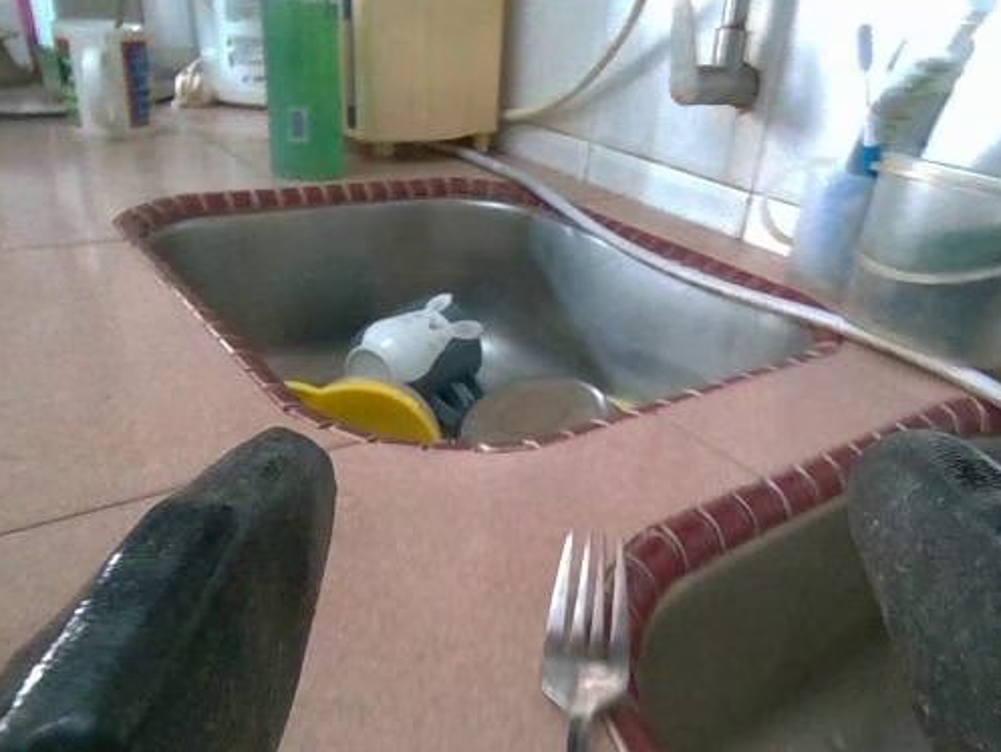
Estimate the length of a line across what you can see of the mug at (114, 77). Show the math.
True span ≈ 7.5 cm
Edge pixels: (59, 77), (150, 77)
Span in pixels = 150 − 59 = 91 px
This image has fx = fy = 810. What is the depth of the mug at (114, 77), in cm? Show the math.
Distance from the camera = focal length × true span / span in pixels = 810 × 7.5 / 91 = 66.8 cm
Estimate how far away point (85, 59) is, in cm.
68.3
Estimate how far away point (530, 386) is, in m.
0.605
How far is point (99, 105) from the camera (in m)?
0.699
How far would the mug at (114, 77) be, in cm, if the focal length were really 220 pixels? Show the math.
Distance from the camera = focal length × true span / span in pixels = 220 × 7.5 / 91 = 18.1 cm
